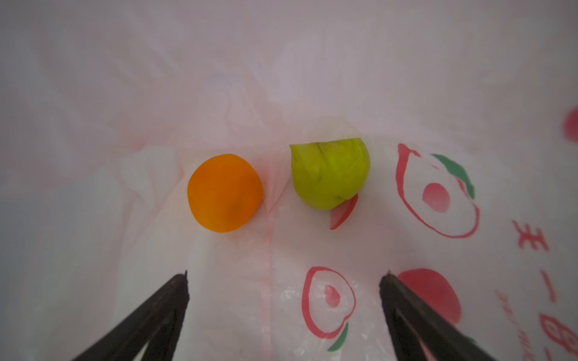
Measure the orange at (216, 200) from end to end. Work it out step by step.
Physical size ≈ 6.9 cm
Endpoints: (197, 220), (251, 166)
Size in the image = √((251 − 197)² + (220 − 166)²) = 76 px
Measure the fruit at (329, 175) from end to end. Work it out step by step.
Physical size ≈ 6.3 cm
Endpoints: (292, 179), (368, 171)
Size in the image = √((368 − 292)² + (179 − 171)²) = 76 px
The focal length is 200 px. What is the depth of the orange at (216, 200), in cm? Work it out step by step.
Distance from the camera = focal length × physical size / size in the image = 200 × 6.9 / 76 = 18.2 cm
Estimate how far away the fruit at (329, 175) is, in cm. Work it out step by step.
Distance from the camera = focal length × physical size / size in the image = 200 × 6.3 / 76 = 16.6 cm
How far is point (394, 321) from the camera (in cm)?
8.4
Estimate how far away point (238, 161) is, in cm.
19.4
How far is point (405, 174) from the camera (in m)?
0.187
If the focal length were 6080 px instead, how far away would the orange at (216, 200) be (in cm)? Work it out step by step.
Distance from the camera = focal length × physical size / size in the image = 6080 × 6.9 / 76 = 552.0 cm
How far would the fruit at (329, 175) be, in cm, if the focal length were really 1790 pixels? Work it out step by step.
Distance from the camera = focal length × physical size / size in the image = 1790 × 6.3 / 76 = 148.4 cm
